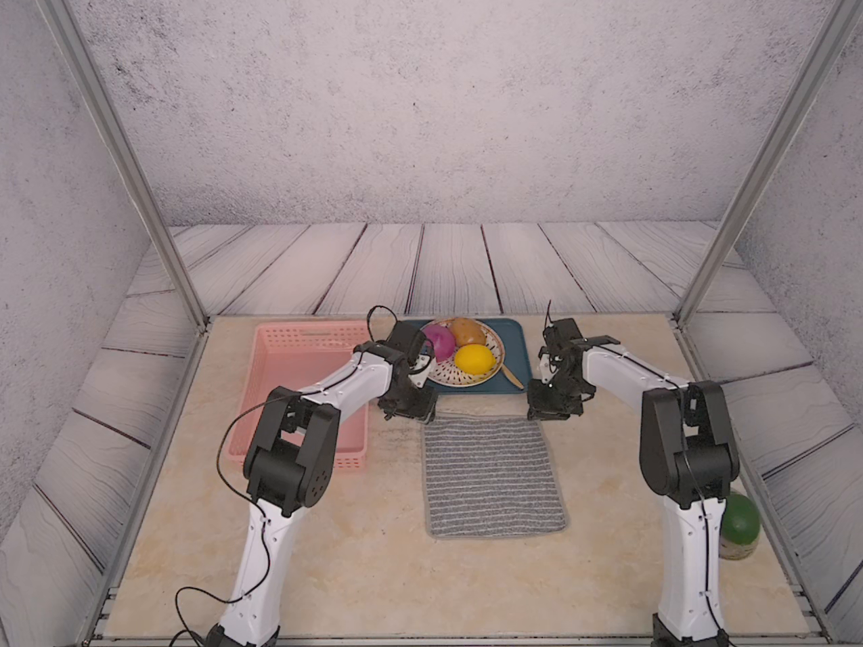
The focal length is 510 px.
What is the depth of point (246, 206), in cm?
105.0
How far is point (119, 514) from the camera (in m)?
0.95
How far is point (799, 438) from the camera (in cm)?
90.7
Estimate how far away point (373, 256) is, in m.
1.14
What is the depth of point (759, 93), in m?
0.88
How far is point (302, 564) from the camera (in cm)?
86.5
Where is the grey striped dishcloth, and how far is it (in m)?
(487, 476), 0.958 m
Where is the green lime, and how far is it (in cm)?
(741, 522), 85.3 cm
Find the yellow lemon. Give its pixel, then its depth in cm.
(472, 359), 110.0 cm
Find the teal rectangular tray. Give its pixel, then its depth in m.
(516, 334), 1.185 m
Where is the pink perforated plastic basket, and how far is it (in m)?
(298, 353), 1.153 m
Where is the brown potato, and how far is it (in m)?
(468, 331), 1.138 m
